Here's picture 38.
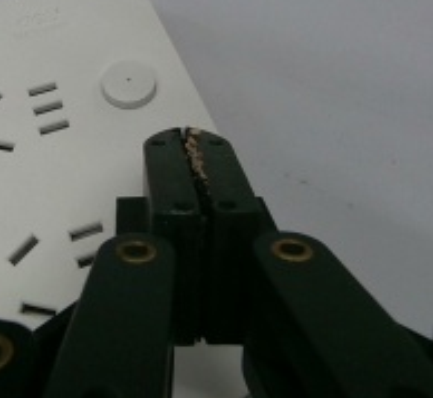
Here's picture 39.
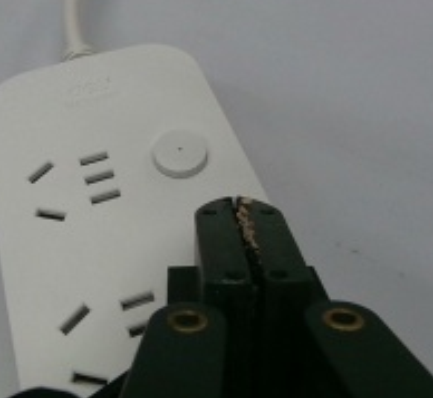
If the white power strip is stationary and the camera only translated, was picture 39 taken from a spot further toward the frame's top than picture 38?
Yes.
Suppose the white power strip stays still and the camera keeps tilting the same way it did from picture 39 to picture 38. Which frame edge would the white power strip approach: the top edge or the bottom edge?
The top edge.
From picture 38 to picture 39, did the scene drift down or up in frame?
Down.
